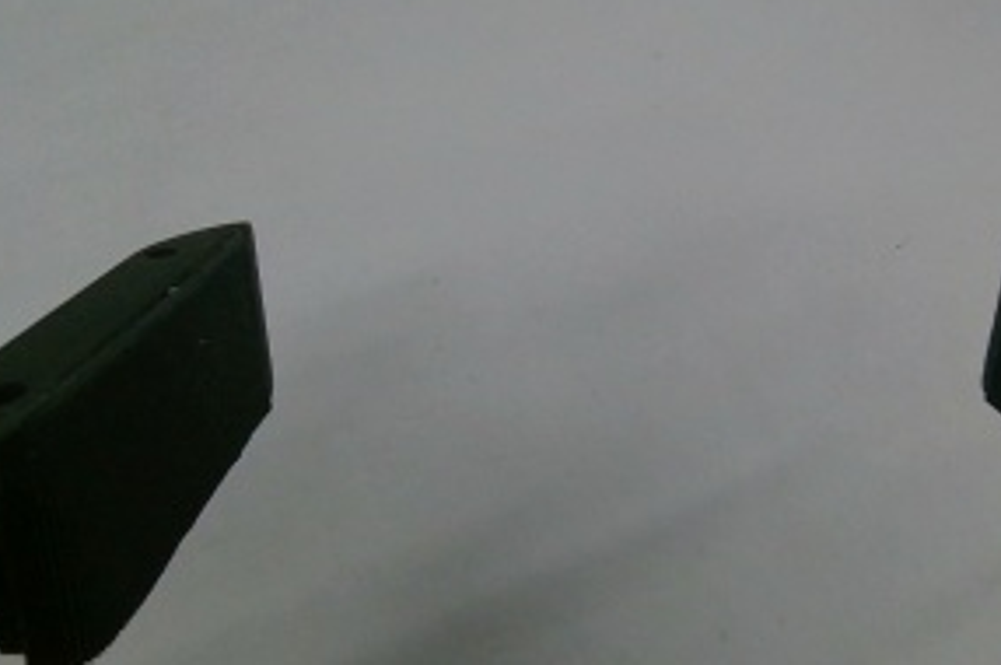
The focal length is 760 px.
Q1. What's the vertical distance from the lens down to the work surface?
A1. 5.3 inches.

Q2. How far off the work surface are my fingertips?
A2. 1.7 inches.

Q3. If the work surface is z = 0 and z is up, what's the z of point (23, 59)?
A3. 0.0 inches.

